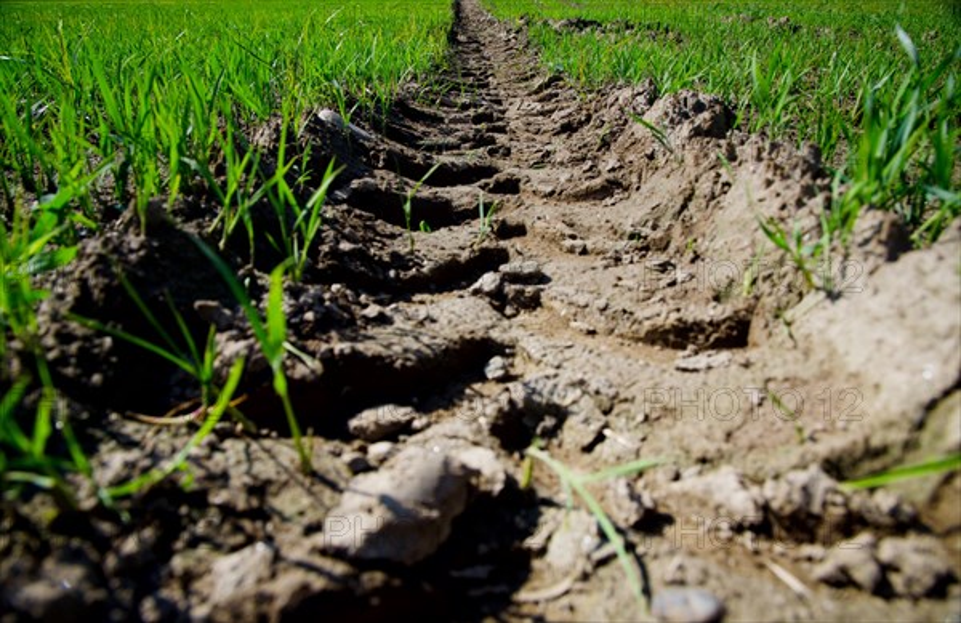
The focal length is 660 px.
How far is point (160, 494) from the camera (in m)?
0.249
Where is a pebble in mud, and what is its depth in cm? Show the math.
Pixel: (399, 508)
Endpoints: (324, 550), (470, 470)
Span in pixels = √((470 − 324)² + (550 − 470)²) = 166 px
True span ≈ 6.6 cm
Depth = focal length × true span ÷ span in pixels = 660 × 6.6 ÷ 166 = 26.2 cm
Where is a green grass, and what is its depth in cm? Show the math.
Pixel: (595, 505)
Endpoints: (535, 442), (649, 588)
Span in pixels = √((649 − 535)² + (588 − 442)²) = 185 px
True span ≈ 7.2 cm
Depth = focal length × true span ÷ span in pixels = 660 × 7.2 ÷ 185 = 25.7 cm
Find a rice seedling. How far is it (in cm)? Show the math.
Pixel: (268, 338)
Endpoints: (197, 239), (311, 470)
Span in pixels = √((311 − 197)² + (470 − 239)²) = 258 px
True span ≈ 10.5 cm
Depth = focal length × true span ÷ span in pixels = 660 × 10.5 ÷ 258 = 26.9 cm
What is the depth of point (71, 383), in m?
0.283
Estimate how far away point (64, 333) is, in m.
0.293
